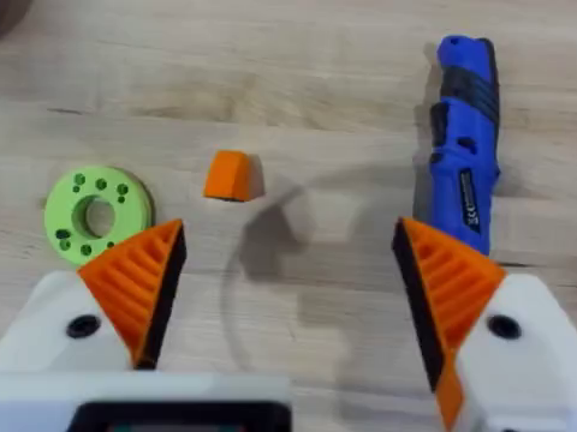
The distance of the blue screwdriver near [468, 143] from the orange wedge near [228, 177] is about 18.9 cm.
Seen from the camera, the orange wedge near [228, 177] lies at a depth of 31.1 cm.
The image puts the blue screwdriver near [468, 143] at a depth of 34.6 cm.
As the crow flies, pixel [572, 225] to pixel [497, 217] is 6.4 cm.
